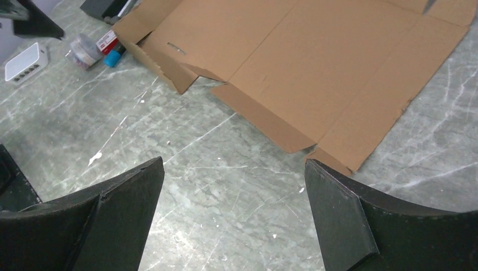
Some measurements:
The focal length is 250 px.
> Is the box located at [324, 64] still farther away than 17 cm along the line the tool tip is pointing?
yep
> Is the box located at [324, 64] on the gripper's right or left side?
I'd say right.
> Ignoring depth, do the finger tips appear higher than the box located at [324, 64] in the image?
Nope.
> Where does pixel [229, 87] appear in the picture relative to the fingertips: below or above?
Pixel [229, 87] appears above the fingertips in the picture.
